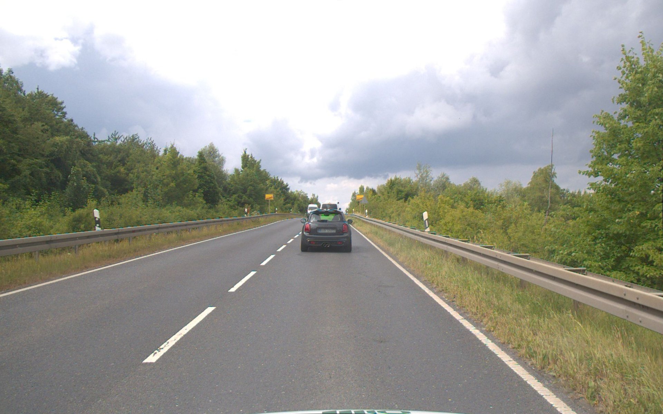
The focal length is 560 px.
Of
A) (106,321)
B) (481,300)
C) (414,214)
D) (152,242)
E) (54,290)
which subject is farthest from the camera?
(414,214)

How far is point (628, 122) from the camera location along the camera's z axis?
998 cm

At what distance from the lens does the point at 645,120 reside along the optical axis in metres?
9.52

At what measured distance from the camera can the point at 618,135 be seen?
32.8 feet

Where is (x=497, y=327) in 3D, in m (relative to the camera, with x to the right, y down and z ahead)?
(2.00, 1.46, 6.93)

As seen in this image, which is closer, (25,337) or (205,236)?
(25,337)

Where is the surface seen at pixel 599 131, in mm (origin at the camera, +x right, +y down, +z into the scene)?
(5214, -1359, 11070)

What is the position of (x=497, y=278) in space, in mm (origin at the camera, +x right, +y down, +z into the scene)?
(2832, 1263, 9863)

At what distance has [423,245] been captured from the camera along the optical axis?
17004mm

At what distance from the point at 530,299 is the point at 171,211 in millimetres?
30229

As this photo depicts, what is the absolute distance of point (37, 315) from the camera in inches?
299

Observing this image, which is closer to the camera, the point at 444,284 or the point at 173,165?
the point at 444,284

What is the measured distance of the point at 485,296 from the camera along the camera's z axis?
27.5 ft

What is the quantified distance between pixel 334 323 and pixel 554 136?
1494cm

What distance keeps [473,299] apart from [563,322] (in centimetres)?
208

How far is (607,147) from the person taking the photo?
1035cm

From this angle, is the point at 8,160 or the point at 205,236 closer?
the point at 205,236

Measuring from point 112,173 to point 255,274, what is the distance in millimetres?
61929

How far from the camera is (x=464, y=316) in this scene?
7.84 metres

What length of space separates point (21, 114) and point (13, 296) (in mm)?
37053

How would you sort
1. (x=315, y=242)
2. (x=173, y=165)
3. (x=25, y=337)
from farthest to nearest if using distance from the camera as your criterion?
(x=173, y=165) → (x=315, y=242) → (x=25, y=337)

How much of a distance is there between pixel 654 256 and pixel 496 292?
2.20 m

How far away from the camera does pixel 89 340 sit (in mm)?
6417
